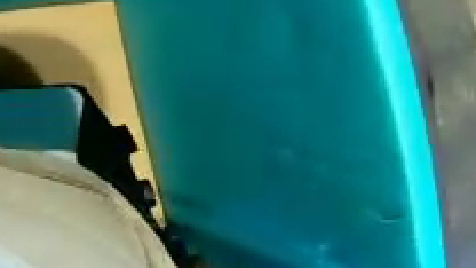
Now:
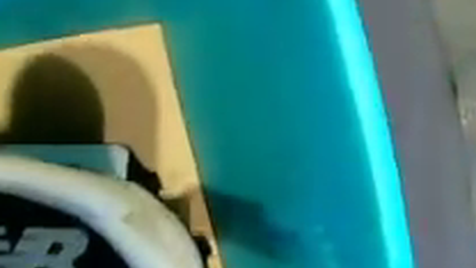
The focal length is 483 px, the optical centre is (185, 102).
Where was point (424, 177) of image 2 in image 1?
hidden
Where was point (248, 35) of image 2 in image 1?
out of view
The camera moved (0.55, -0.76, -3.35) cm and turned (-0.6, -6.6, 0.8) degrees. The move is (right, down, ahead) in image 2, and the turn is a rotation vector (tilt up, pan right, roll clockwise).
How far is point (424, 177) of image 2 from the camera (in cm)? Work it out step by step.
In image 1: hidden, so can't triangulate
Depth ~ 30.5 cm
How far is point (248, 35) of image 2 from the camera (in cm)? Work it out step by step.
In image 1: out of view, so can't triangulate
Depth ~ 16.5 cm
